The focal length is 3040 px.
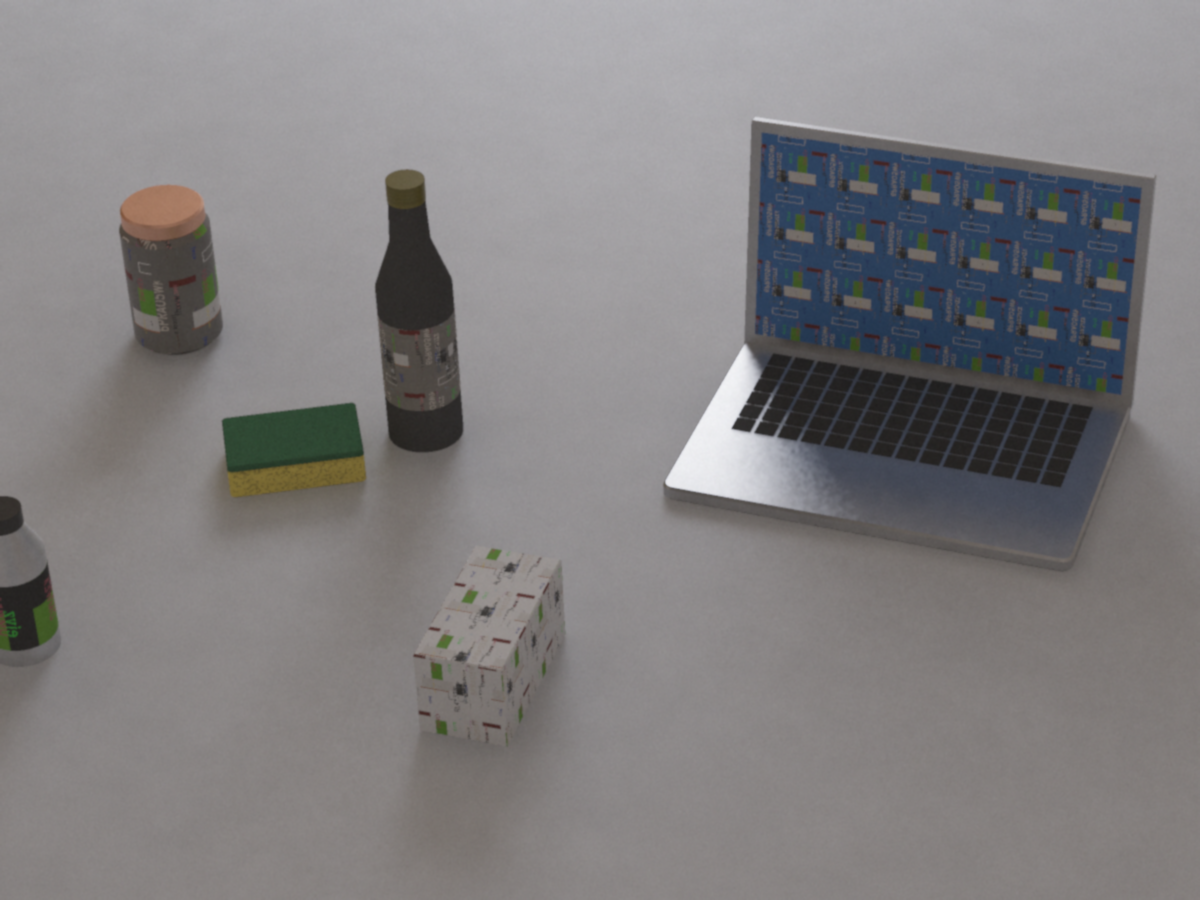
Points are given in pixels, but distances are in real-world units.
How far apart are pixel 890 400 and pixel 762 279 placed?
146 mm

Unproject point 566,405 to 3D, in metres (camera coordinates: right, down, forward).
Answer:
(-0.027, -0.036, 2.442)

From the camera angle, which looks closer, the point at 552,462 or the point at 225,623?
the point at 225,623

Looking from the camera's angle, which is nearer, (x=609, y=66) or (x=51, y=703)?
(x=51, y=703)

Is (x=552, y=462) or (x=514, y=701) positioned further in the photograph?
(x=552, y=462)

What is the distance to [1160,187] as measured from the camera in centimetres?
268.5

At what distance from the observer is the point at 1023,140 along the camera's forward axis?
2.761 m

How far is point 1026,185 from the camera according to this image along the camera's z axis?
2336mm

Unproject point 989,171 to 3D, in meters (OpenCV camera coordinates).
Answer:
(0.300, -0.214, 2.342)

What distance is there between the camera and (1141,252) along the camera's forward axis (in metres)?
2.329

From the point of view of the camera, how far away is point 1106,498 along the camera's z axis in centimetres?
231.3

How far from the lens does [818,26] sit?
2956mm

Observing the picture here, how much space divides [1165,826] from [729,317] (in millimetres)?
689

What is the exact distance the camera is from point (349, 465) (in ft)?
7.720

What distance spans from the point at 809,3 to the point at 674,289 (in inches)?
21.15

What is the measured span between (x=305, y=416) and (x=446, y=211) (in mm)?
371

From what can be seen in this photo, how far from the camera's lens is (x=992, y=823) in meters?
2.023
